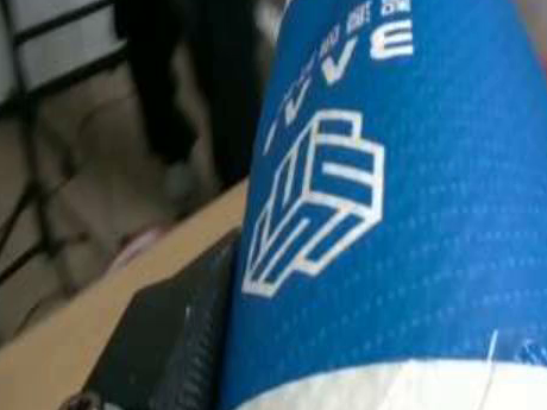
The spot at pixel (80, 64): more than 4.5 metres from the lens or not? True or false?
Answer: False
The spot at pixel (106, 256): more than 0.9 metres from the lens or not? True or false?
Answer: True
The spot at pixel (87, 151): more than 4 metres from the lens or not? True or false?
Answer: False
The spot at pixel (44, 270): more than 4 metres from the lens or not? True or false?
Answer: False
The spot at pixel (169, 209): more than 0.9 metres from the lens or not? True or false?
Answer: True
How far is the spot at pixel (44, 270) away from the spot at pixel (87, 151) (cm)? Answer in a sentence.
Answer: The Euclidean distance from the spot at pixel (44, 270) to the spot at pixel (87, 151) measures 51.7 centimetres.
